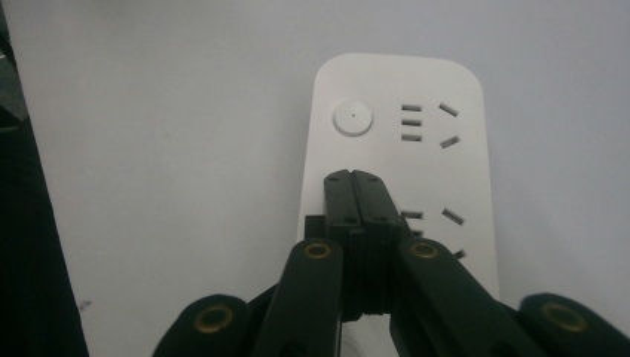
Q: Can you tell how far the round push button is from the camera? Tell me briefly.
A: Roughly 0.121 metres from the viewpoint.
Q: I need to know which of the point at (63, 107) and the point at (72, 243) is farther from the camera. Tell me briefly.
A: the point at (63, 107)
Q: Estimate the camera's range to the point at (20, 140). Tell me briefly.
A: Looks like 0.249 metres.
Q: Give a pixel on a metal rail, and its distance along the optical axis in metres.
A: There isn't a metal rail in this view.
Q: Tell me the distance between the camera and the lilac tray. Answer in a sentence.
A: I don't see a lilac tray.
